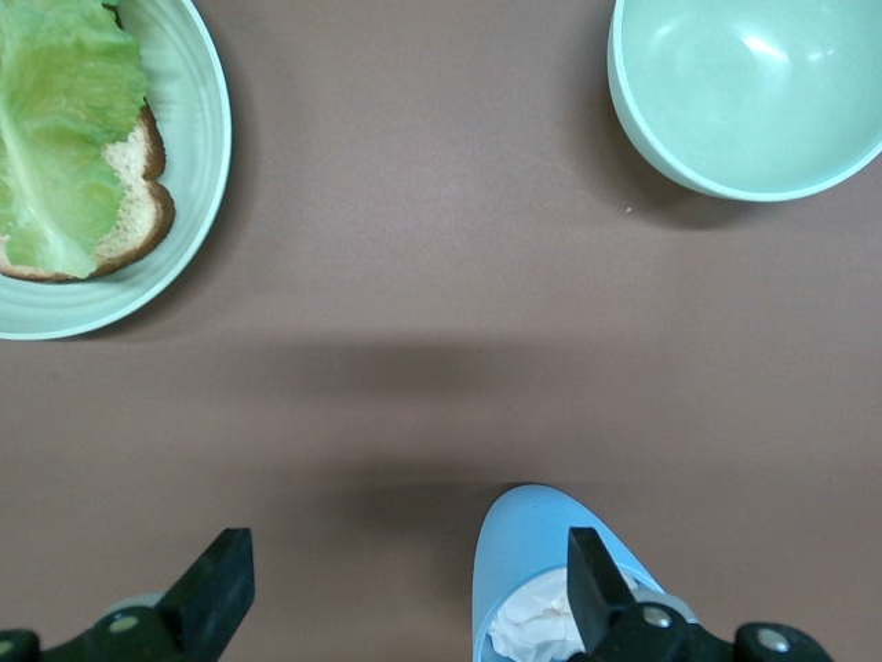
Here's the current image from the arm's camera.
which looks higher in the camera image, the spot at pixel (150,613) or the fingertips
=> The fingertips.
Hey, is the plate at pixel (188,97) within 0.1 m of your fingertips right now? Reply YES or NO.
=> NO.
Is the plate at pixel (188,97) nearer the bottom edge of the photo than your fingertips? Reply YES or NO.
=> NO.
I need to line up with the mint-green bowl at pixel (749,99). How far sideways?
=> Right: 16.0 cm.
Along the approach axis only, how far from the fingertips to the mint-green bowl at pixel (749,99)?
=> 11.3 cm.
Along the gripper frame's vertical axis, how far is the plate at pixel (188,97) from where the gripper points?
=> Up: 17.1 cm.
